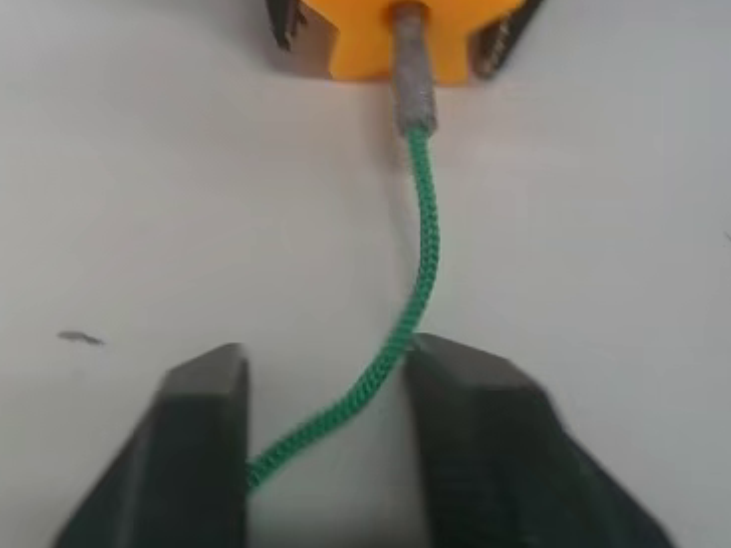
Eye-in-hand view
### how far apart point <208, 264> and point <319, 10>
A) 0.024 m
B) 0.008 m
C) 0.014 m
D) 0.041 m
D)

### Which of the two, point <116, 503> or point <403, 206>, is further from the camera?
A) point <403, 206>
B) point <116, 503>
A)

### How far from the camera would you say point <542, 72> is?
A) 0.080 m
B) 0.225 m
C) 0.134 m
C)

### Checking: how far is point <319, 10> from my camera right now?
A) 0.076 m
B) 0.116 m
B)

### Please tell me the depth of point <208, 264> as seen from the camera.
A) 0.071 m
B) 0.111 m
B)

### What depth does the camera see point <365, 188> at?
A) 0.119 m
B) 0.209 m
A)

